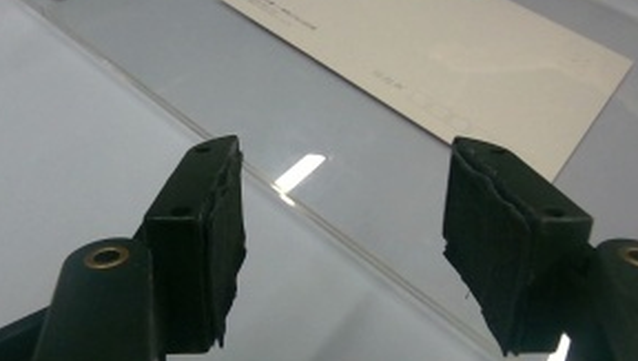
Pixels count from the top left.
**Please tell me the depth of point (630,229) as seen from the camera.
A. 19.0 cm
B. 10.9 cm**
A.

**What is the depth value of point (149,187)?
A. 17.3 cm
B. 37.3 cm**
A.

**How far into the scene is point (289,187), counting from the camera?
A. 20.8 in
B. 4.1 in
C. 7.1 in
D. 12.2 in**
C.

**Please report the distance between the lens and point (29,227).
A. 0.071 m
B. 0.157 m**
B.

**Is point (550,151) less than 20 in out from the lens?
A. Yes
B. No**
A.

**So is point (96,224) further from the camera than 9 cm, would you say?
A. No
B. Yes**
B.

